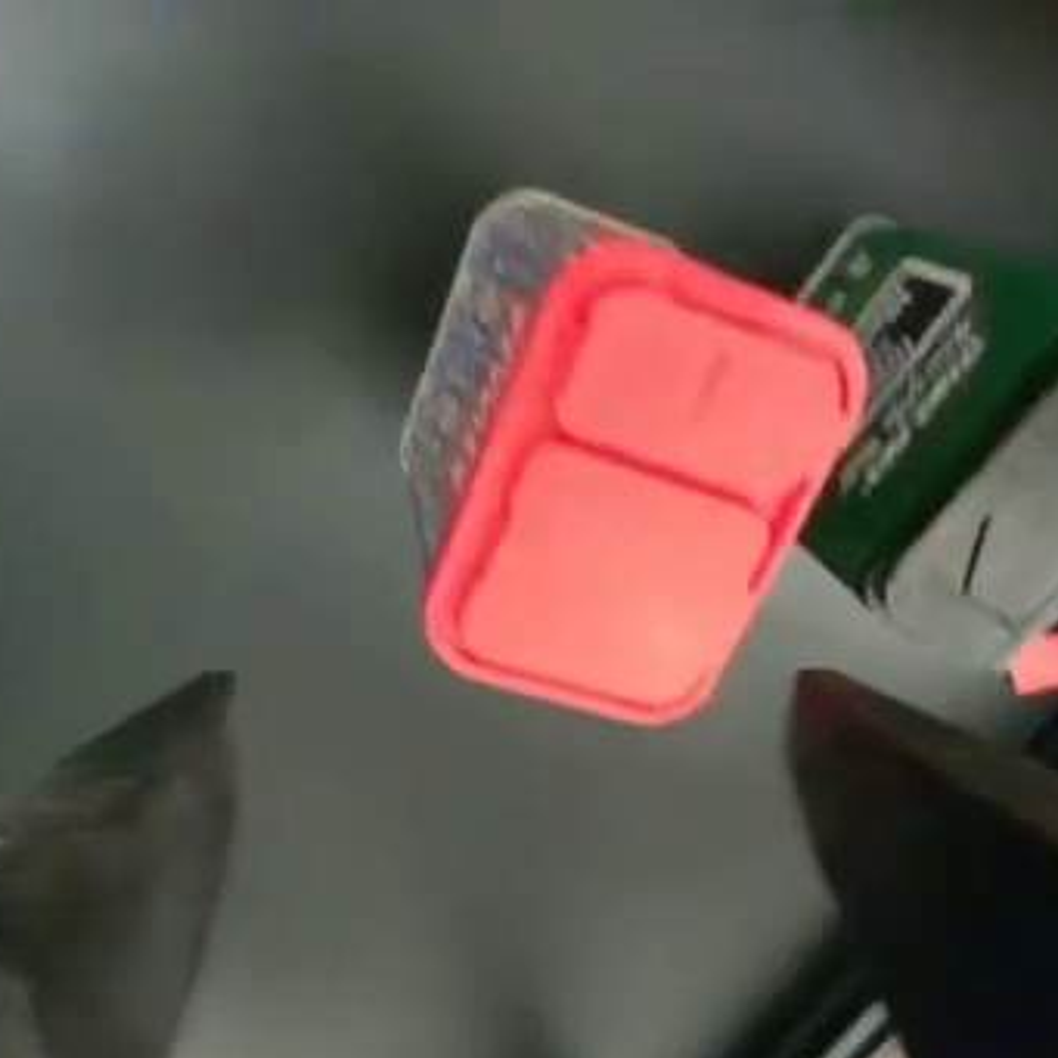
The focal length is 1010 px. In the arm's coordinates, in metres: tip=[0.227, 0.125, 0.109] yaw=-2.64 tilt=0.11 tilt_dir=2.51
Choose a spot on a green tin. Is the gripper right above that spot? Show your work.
Green tin: pixel (944, 404)
Spot straight below the gripper: (510, 588)
Error right in the picture ≈ 0.070 m
Error up in the picture ≈ 0.017 m
Picture right, in the arm's axes = (cos(yaw), sin(yaw)) = (cos(-2.64), sin(-2.64)) = (-0.877, -0.481)
Picture up, in the arm's axes = (-sin(yaw), cos(yaw)) = (0.481, -0.877)
Move = error right × picture right + error up × picture up = 0.070 × (-0.877, -0.481) + 0.017 × (0.481, -0.877) = (-0.053, -0.049) m
Target = tip + move = (0.227, 0.125) + (-0.053, -0.049) = (0.174, 0.076) m
Length of the move = √((-0.053)² + (-0.049)²) = 0.072 m
Lined up (within 0.02 m)? 0.072 ≥ 0.02, so no
